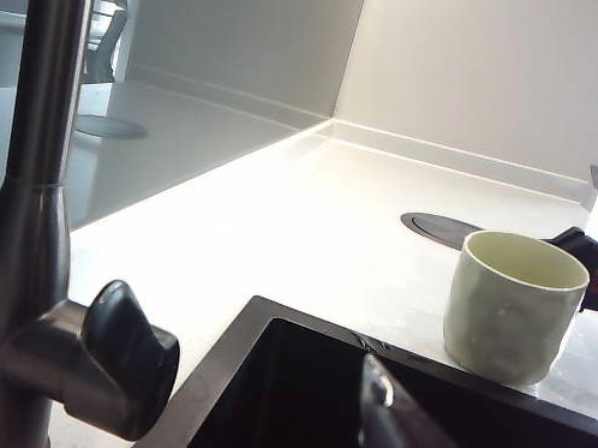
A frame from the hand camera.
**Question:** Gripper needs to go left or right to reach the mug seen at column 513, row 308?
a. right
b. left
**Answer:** a

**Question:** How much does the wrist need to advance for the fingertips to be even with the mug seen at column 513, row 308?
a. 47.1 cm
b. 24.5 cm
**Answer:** b

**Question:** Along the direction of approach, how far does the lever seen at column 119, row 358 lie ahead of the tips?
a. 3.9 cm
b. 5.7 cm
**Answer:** b

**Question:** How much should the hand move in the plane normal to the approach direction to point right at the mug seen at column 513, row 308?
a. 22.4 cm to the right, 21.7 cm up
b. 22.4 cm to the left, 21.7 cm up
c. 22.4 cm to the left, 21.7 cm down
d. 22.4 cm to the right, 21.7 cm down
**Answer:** d

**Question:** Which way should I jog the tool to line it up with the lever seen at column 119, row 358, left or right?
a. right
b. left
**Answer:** b

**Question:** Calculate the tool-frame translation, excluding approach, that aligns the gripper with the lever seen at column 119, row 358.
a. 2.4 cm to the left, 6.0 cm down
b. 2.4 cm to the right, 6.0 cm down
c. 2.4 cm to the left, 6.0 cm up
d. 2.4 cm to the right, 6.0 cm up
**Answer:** a

